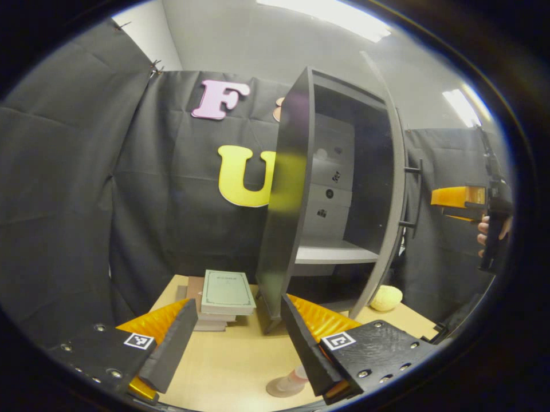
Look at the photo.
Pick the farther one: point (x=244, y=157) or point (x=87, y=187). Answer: Point (x=244, y=157).
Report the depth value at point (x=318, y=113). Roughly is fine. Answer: About 73 centimeters.
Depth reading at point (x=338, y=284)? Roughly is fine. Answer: About 71 centimeters.
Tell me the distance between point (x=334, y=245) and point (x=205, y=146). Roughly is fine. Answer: About 77 centimeters.
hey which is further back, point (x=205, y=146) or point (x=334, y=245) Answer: Point (x=205, y=146).
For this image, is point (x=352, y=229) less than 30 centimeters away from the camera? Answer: No.
